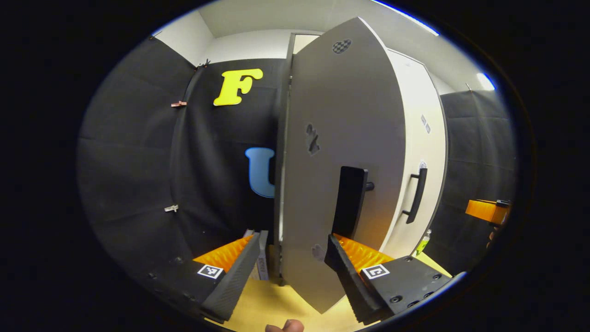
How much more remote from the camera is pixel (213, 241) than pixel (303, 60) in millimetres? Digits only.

520

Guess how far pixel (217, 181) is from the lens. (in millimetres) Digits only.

782

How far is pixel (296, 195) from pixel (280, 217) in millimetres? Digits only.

110

